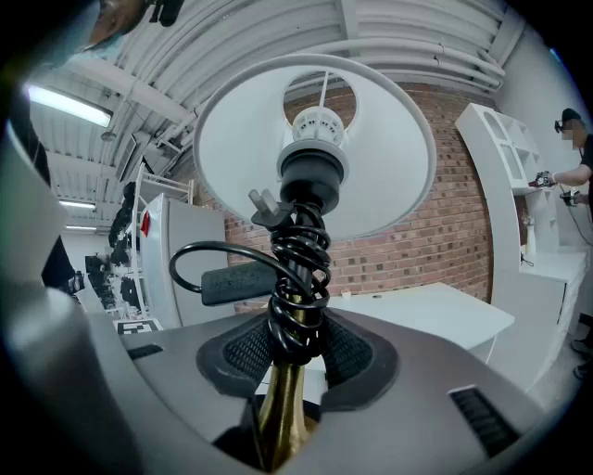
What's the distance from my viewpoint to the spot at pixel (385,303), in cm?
Approximately 65.4 cm.

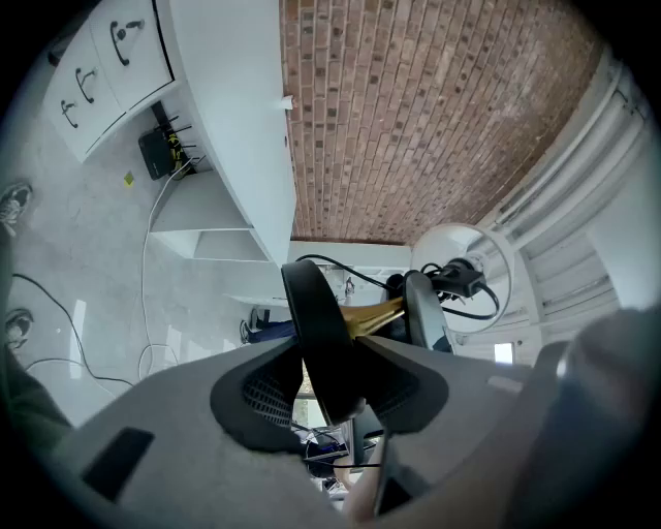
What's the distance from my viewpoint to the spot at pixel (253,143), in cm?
Approximately 37.4 cm.

